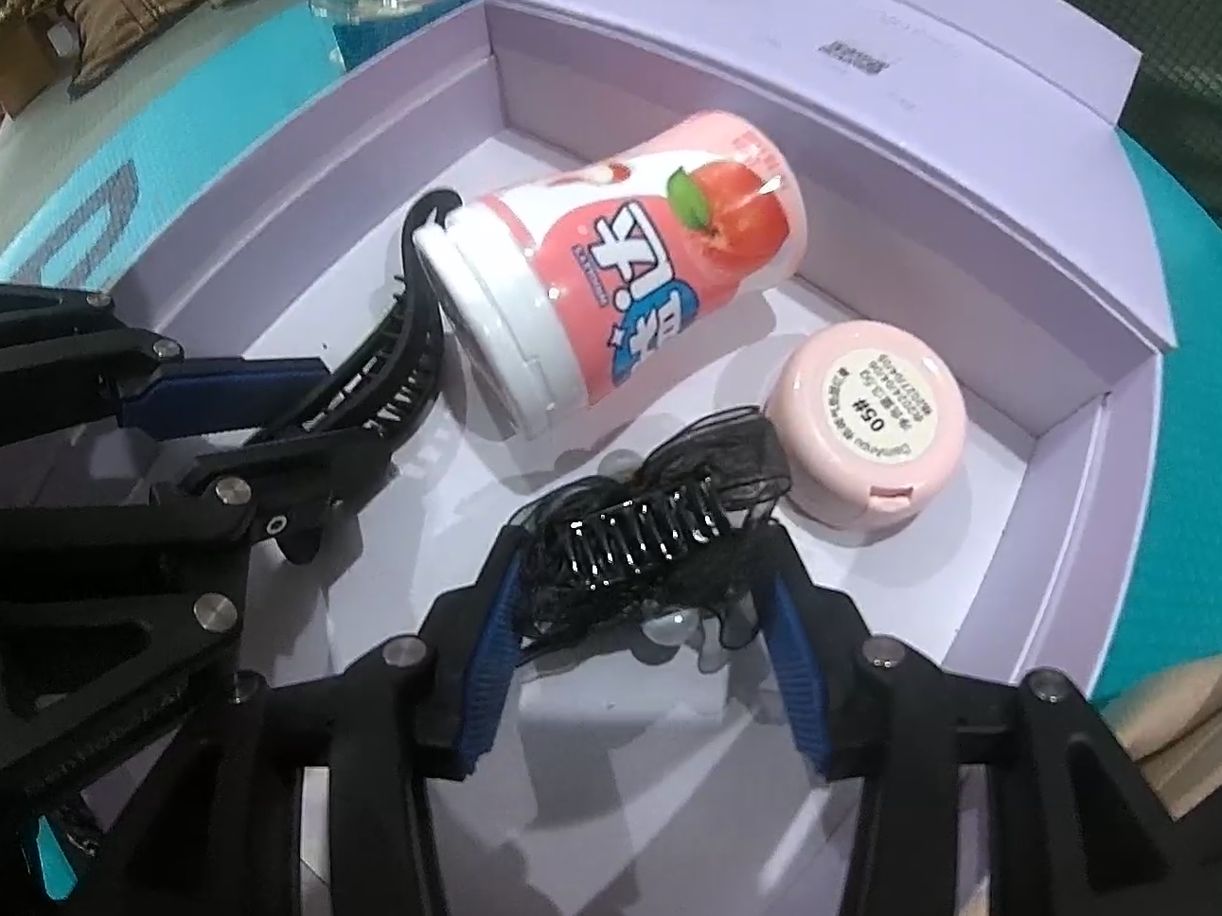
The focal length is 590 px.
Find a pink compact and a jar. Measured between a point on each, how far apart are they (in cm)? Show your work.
Pink compact: at (870, 413), depth ≈ 12.5 cm
Jar: at (564, 277), depth ≈ 10.6 cm
Gap in the image plane ≈ 7.1 cm
Depth gap = 12.5 - 10.6 = 1.9 cm
Total distance = sqrt(gap in the image plane^2 + depth gap^2) = sqrt(7.1^2 + 1.9^2) = 7.3 cm
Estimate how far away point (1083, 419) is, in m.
0.120
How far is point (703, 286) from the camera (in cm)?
12.5
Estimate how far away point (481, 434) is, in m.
0.146
